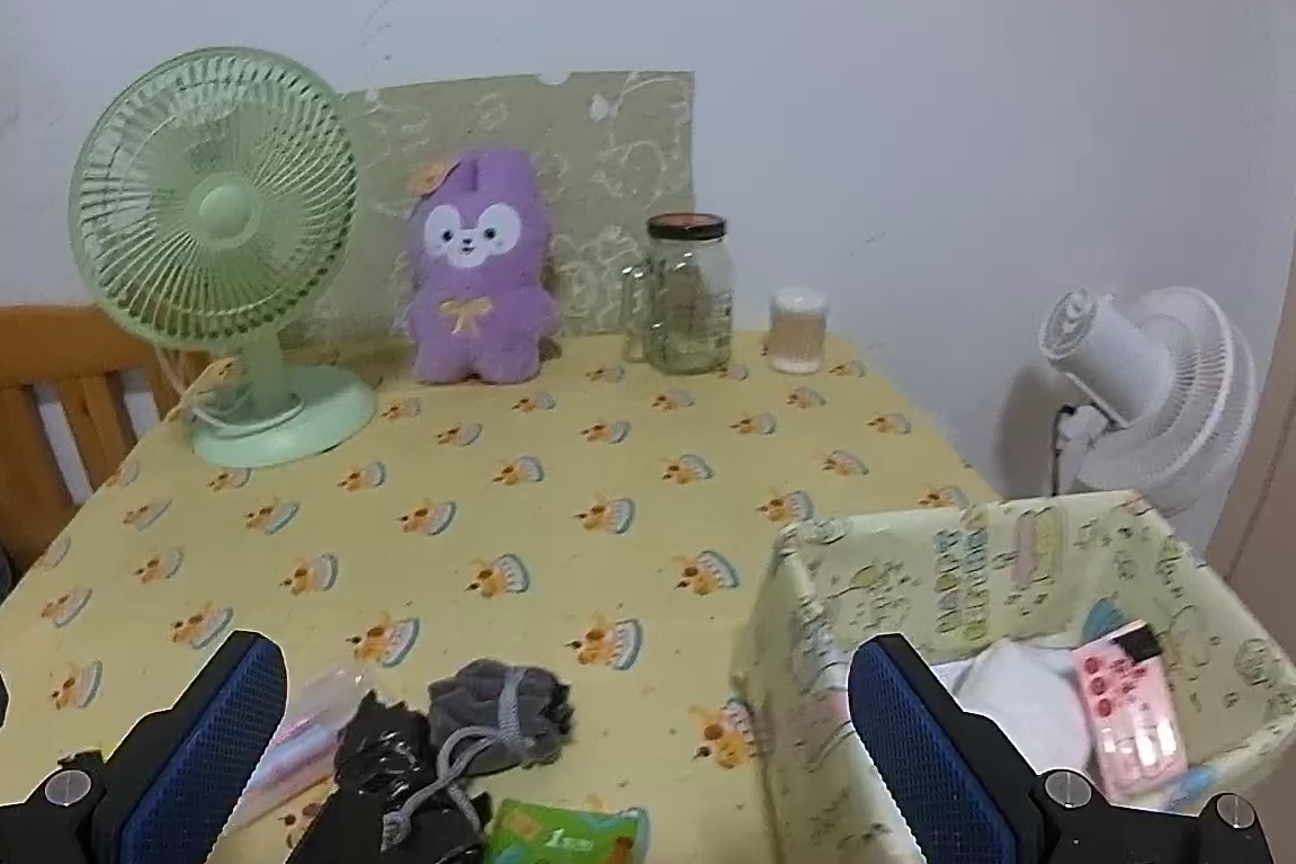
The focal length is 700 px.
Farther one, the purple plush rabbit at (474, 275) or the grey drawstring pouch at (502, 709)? purple plush rabbit
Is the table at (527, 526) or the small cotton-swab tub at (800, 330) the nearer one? table
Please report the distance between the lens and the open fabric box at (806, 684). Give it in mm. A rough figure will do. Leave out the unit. 200
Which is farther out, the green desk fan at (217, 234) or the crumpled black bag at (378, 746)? green desk fan
